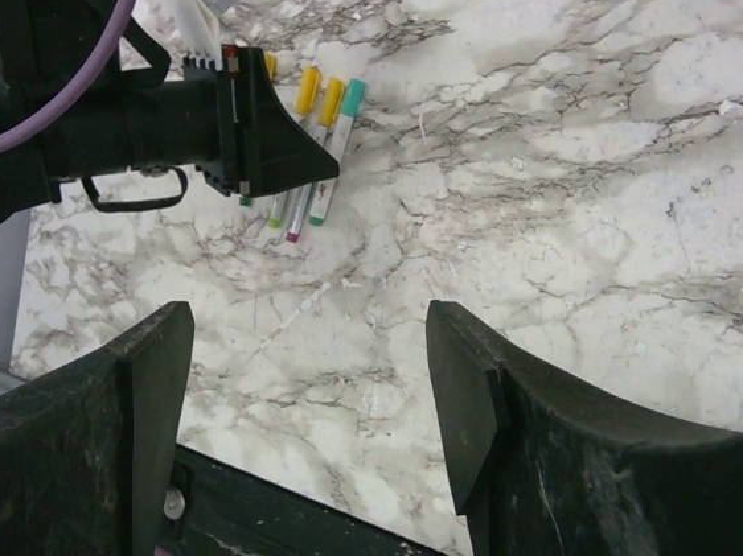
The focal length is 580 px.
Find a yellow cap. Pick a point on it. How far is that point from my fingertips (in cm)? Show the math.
Where the fingertips would meet: at (310, 313), depth: about 14.9 cm
Yellow cap: at (335, 90), depth: about 47.3 cm
Forward = object depth - fingertip depth = 47.3 - 14.9 = 32.4 cm
Right of the fingertips: about 0.5 cm
Down from the fingertips: about -14.4 cm
Straight-line distance = sqrt(forward^2 + right^2 + down^2) = sqrt(32.4^2 + 0.5^2 + (-14.4)^2) = 35.5 cm
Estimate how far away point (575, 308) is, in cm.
36.4
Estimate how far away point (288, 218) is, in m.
0.495
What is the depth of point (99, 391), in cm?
8.9
